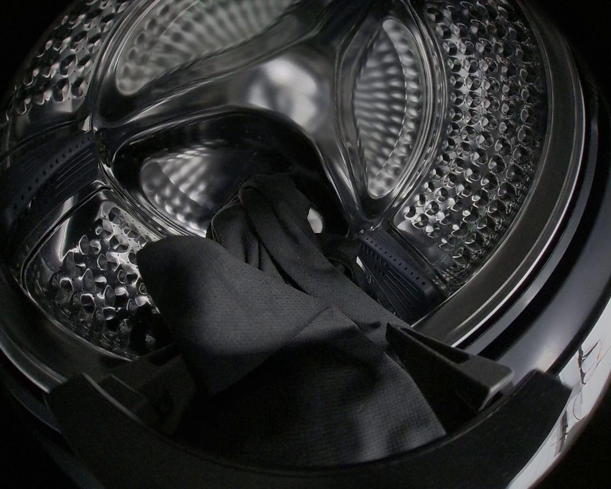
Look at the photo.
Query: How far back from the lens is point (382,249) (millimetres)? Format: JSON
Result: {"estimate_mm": 228}
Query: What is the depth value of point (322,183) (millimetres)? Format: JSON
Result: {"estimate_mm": 217}
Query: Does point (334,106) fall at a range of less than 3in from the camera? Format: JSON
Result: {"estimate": false}
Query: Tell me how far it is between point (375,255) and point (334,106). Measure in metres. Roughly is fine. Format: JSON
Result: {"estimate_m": 0.20}
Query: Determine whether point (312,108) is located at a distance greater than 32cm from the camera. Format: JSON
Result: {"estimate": false}
